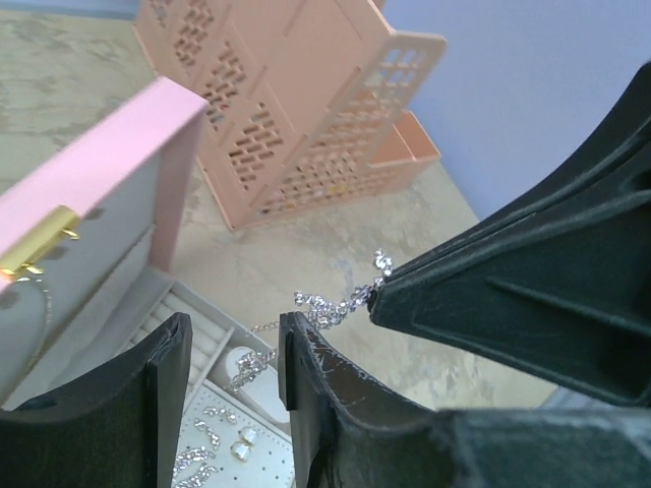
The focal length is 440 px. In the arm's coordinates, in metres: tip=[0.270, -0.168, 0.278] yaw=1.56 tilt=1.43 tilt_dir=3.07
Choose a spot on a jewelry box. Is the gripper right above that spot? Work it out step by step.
Jewelry box: pixel (43, 289)
Where the gripper would land: (110, 445)
Gap right in the image ~ -0.067 m
Gap up in the image ~ 0.037 m
Image right, in the arm's axes = (cos(yaw), sin(yaw)) = (cos(1.56), sin(1.56)) = (0.011, 1.000)
Image up, in the arm's axes = (-sin(yaw), cos(yaw)) = (-1.000, 0.011)
Move = gap right * image right + gap up * image up = -0.067 * (0.011, 1.000) + 0.037 * (-1.000, 0.011) = (-0.038, -0.067) m
Goal = tip + move = (0.270, -0.168) + (-0.038, -0.067) = (0.232, -0.235) m
Distance to move = sqrt((-0.038)**2 + (-0.067)**2) = 0.077 m
Lined up (within 0.02 m)? 0.077 >= 0.02, so no
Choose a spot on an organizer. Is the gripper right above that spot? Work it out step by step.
Organizer: pixel (306, 75)
Where the gripper would land: (110, 445)
Gap right in the image ~ 0.075 m
Gap up in the image ~ 0.257 m
Image right, in the arm's axes = (cos(yaw), sin(yaw)) = (cos(1.56), sin(1.56)) = (0.011, 1.000)
Image up, in the arm's axes = (-sin(yaw), cos(yaw)) = (-1.000, 0.011)
Move = gap right * image right + gap up * image up = 0.075 * (0.011, 1.000) + 0.257 * (-1.000, 0.011) = (-0.256, 0.078) m
Goal = tip + move = (0.270, -0.168) + (-0.256, 0.078) = (0.014, -0.090) m
Distance to move = sqrt((-0.256)**2 + 0.078**2) = 0.268 m
Lined up (within 0.02 m)? 0.268 >= 0.02, so no
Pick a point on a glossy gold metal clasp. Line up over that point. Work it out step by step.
Glossy gold metal clasp: pixel (15, 261)
Where the gripper would land: (110, 445)
Gap right in the image ~ -0.073 m
Gap up in the image ~ 0.012 m
Image right, in the arm's axes = (cos(yaw), sin(yaw)) = (cos(1.56), sin(1.56)) = (0.011, 1.000)
Image up, in the arm's axes = (-sin(yaw), cos(yaw)) = (-1.000, 0.011)
Move = gap right * image right + gap up * image up = -0.073 * (0.011, 1.000) + 0.012 * (-1.000, 0.011) = (-0.013, -0.073) m
Goal = tip + move = (0.270, -0.168) + (-0.013, -0.073) = (0.257, -0.241) m
Distance to move = sqrt((-0.013)**2 + (-0.073)**2) = 0.074 m
Lined up before moving (within 0.02 m)? 0.074 >= 0.02, so no
